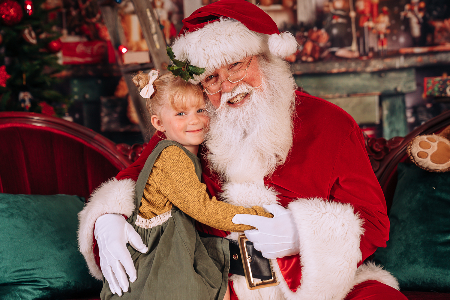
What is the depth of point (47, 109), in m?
3.46
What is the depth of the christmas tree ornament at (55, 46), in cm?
359.6
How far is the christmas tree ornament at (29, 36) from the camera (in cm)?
342.0
